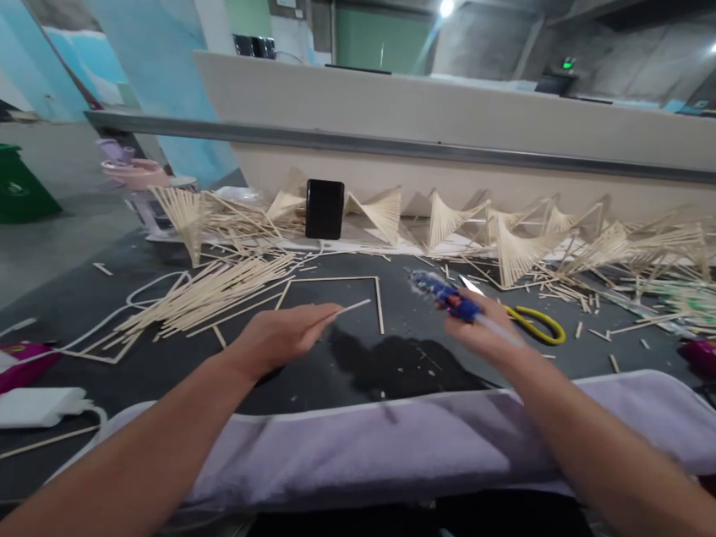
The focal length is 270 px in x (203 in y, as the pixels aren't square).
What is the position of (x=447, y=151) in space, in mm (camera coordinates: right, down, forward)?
(201, -347, 559)

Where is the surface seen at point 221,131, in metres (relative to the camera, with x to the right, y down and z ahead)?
(-0.266, -0.364, 0.559)

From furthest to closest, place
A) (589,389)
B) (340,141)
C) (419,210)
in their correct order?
1. (419,210)
2. (340,141)
3. (589,389)

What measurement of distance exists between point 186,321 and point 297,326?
21.3 centimetres

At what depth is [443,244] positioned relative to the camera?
25.35 inches

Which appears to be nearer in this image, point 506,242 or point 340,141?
point 506,242

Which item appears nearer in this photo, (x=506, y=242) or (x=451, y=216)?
(x=506, y=242)

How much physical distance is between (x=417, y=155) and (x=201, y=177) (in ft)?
6.600

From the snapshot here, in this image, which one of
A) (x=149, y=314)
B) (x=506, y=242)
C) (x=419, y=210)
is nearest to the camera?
(x=149, y=314)

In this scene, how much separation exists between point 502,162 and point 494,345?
57.5 cm

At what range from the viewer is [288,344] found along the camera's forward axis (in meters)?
0.307

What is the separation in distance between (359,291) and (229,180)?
34.47 inches

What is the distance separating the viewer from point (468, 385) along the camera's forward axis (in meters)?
0.342

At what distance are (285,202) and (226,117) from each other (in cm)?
22.0

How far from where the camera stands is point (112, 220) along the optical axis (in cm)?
200.8

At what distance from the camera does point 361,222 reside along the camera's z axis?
2.384ft

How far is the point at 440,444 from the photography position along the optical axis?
27.9 centimetres

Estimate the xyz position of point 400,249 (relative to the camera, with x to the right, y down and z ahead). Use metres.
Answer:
(0.104, -0.062, 0.625)

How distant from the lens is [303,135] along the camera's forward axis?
55.1cm

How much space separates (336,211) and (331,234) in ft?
0.221

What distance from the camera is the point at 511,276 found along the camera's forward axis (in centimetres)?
49.9

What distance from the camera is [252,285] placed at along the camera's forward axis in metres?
0.502

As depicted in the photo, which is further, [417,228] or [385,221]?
[417,228]
